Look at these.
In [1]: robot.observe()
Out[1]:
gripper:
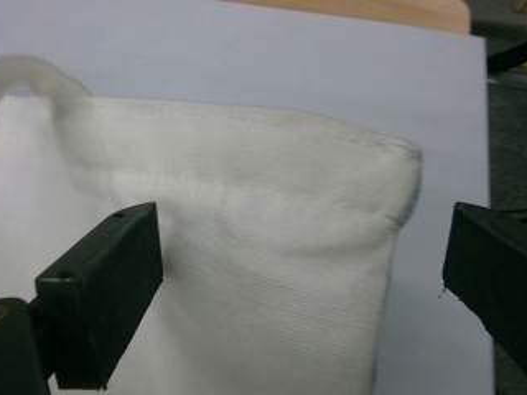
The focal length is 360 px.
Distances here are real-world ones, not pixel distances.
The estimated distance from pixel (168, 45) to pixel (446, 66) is 0.201 m.
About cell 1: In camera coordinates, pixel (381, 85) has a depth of 0.239 m.
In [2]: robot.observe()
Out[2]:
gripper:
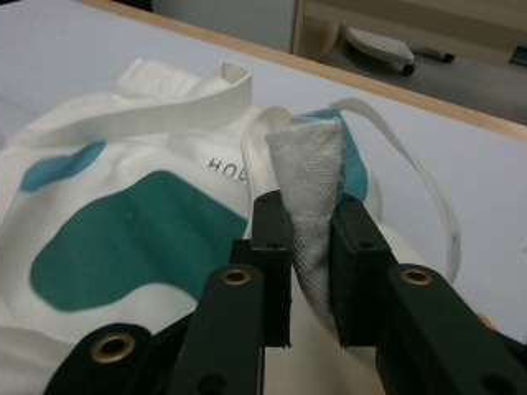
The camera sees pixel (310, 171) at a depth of 0.091 m.
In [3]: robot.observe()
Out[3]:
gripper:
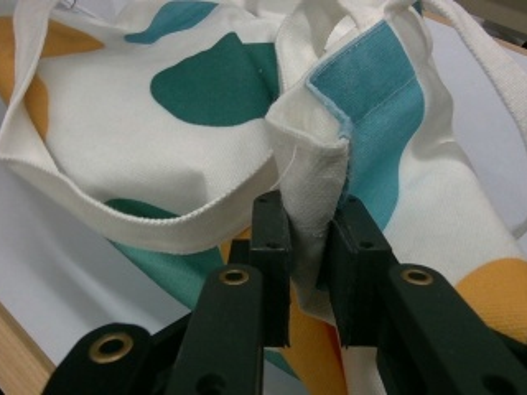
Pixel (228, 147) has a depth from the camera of 0.124 m.
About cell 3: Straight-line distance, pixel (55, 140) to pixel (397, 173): 0.132 m.
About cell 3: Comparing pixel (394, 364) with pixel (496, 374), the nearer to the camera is pixel (496, 374).
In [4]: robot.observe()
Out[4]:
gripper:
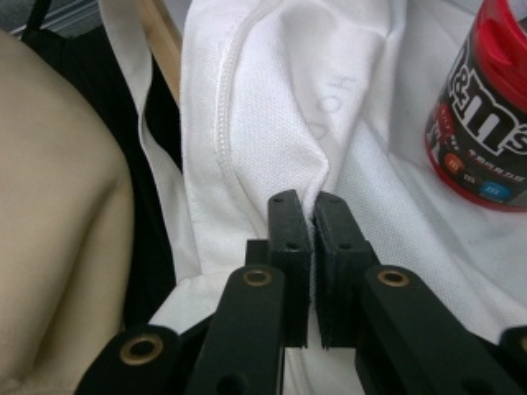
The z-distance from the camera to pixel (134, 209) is 0.251 m.
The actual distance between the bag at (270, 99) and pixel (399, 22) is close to 0.094 m.
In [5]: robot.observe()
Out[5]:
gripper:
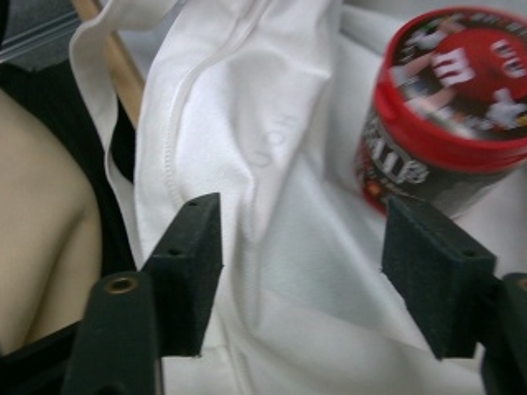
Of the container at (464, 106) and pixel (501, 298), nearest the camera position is pixel (501, 298).
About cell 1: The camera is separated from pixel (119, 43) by 0.274 m.
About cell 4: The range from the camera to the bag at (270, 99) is 0.116 m.
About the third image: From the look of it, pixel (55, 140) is 0.146 m from the camera.
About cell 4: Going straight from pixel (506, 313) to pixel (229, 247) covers 0.096 m.
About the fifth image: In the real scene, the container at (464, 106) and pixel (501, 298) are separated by 0.072 m, point to point.
